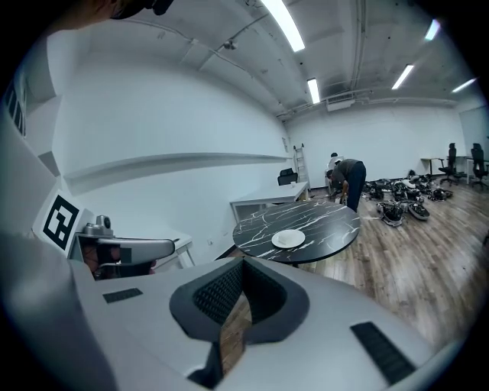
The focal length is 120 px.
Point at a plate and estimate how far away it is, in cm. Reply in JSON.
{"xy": [287, 238], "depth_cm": 48.8}
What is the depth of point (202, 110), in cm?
134.1
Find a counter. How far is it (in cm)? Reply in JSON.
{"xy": [322, 217], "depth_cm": 61.9}
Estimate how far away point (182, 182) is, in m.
1.247
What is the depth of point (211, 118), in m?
1.458
